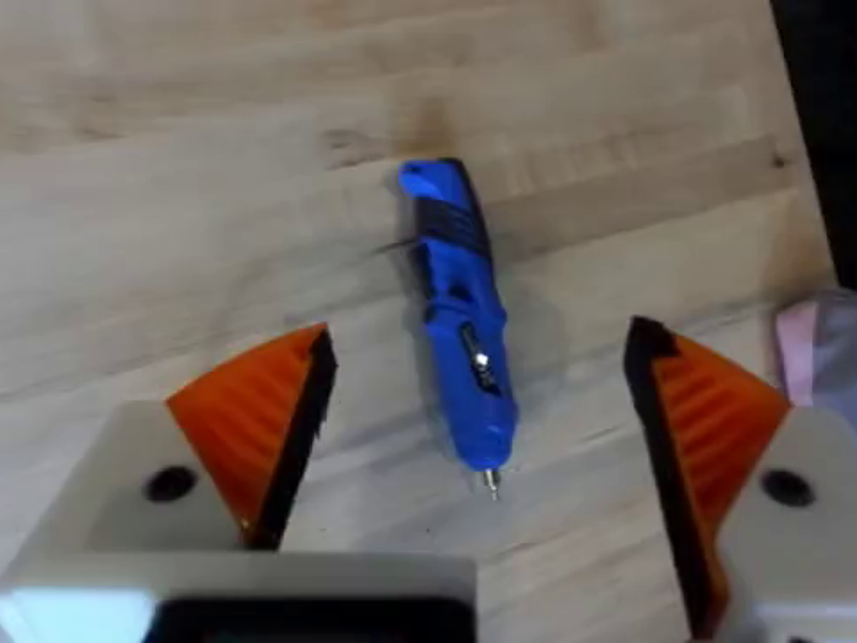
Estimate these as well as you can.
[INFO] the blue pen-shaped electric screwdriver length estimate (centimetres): 22
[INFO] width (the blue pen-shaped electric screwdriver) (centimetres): 5
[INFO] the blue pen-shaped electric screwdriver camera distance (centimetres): 41
